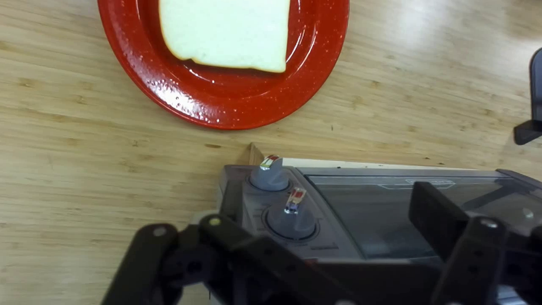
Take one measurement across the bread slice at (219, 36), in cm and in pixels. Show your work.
Real span: about 12.9 cm
Edge pixels: (163, 36), (287, 36)
Span in the image = 287 - 163 = 124 px
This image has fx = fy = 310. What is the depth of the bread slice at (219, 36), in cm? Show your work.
Depth = focal length * real span / span in the image = 310 * 12.9 / 124 = 32.2 cm
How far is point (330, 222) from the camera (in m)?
0.231
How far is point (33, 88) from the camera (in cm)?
30.7
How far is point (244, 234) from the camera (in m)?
0.106
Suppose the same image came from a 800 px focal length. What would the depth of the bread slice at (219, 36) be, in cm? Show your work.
Depth = focal length * real span / span in the image = 800 * 12.9 / 124 = 83.2 cm
